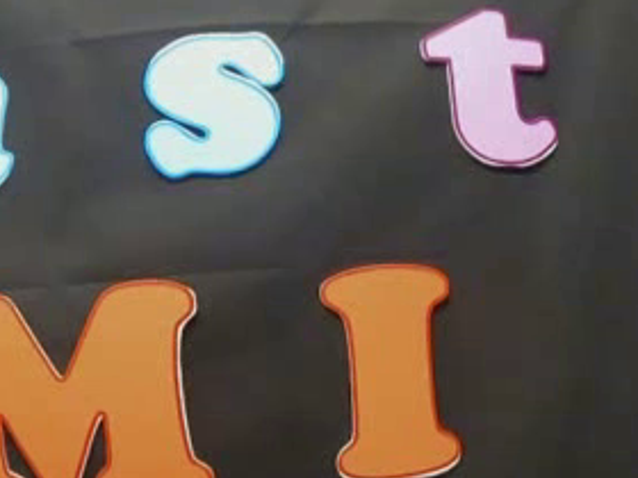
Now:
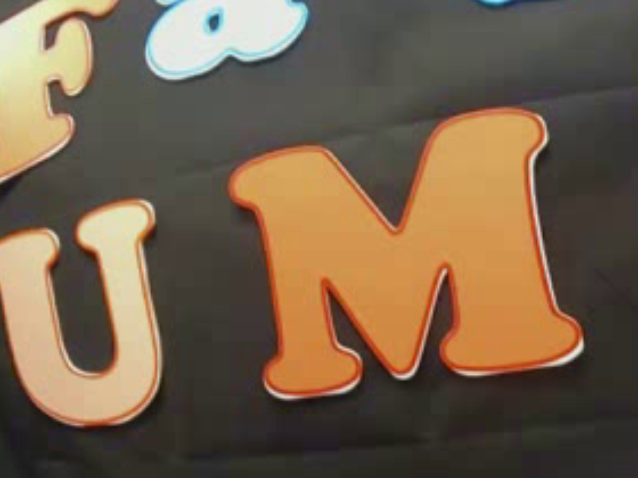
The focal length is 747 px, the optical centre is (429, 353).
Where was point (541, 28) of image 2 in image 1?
[209, 203]
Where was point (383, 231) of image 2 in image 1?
[51, 377]
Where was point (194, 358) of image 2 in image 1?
out of view
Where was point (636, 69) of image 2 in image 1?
[279, 253]
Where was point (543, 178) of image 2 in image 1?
[189, 344]
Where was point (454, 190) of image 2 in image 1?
[113, 348]
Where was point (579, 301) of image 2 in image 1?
[214, 449]
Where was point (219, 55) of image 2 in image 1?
out of view
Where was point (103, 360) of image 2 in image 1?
out of view
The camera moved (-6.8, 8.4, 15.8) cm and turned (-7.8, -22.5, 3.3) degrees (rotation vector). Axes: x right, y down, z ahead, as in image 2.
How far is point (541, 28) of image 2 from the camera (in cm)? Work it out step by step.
Match in image 1: (209, 203)
Lens distortion: too large to triangulate
Estimated depth ≈ 81.4 cm
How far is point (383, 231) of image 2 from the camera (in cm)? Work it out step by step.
Match in image 1: (51, 377)
Lens distortion: too large to triangulate
Estimated depth ≈ 86.2 cm
